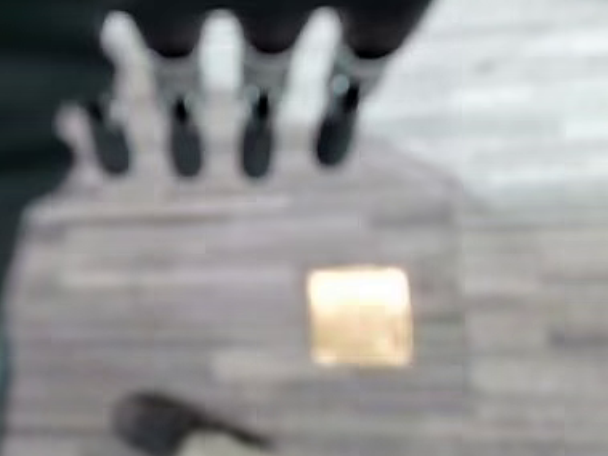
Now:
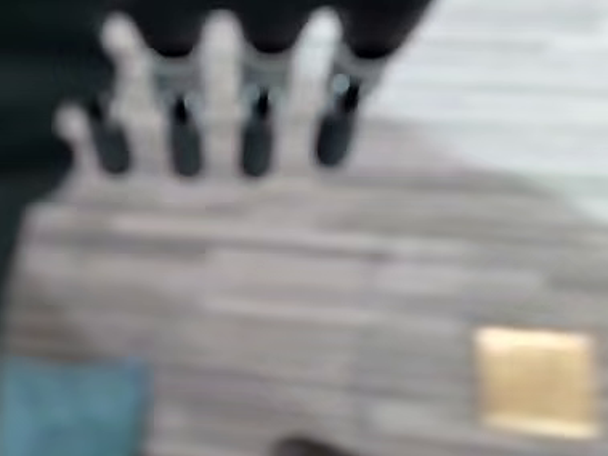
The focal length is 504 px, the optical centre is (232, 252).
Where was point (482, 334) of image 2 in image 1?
[311, 278]
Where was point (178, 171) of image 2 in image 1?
on the gripper
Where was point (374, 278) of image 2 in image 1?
[211, 237]
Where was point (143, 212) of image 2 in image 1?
hidden
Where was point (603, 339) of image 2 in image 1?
[422, 270]
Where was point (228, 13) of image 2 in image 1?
on the gripper
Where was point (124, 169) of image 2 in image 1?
on the gripper
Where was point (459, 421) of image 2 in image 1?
[291, 361]
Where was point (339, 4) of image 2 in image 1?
on the gripper
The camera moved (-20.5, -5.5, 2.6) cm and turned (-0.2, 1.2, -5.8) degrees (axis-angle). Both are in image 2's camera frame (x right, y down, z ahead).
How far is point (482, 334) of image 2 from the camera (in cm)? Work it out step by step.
Same point in image 1: (311, 278)
Lens distortion: small
Without the rotation = (311, 278) rotated by (0.2, -1.2, 5.8) degrees = (297, 283)
Shift in x = 297 - 482 = -185 px
Pixels from centre = 297 - 232 = 65 px
Depth = (focal length * move right - pixels from centre * move ahead) / shift = (504 * (-20.5) - 65 * 2.6) / (-185) = (-10332 - 169) / (-185) = -10501 / (-185) = 56.8 cm
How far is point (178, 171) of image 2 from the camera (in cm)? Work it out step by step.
Same point in image 1: it moves with the camera, so can't triangulate
Depth by eye: about 16.3 cm
